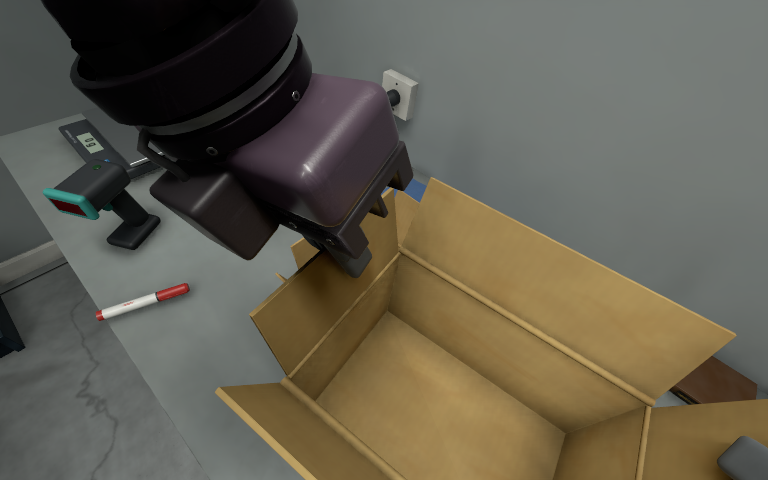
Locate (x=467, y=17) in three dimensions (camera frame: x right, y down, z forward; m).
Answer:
(0.151, -0.403, 0.603)

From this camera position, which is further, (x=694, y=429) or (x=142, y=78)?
(x=694, y=429)

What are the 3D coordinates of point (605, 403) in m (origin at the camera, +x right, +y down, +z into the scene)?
(0.168, 0.124, 0.253)

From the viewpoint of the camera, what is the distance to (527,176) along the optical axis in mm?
689

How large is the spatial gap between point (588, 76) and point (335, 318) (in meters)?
0.557

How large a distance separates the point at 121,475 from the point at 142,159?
108.5 centimetres

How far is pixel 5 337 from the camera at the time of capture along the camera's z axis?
4.078 feet

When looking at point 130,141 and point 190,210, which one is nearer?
point 190,210

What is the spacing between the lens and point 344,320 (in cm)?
25.1

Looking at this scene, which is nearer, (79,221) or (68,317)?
(79,221)

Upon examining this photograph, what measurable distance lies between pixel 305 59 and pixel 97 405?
165.7 centimetres

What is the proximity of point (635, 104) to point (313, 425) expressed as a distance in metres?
0.613

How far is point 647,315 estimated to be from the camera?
0.214 meters

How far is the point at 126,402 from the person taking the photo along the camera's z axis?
1242 mm

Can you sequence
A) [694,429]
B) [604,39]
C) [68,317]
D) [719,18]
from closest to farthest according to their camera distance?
[694,429] < [719,18] < [604,39] < [68,317]

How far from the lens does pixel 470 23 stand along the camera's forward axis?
605 millimetres

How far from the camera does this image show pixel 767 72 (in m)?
0.403

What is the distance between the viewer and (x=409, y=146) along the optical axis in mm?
871

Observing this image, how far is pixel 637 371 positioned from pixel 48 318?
199.2 cm

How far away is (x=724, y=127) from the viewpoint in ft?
1.487

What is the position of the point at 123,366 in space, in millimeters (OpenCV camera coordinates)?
(-1031, 501, 1318)

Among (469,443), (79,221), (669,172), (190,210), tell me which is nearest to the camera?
(190,210)

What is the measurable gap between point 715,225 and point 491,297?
504mm
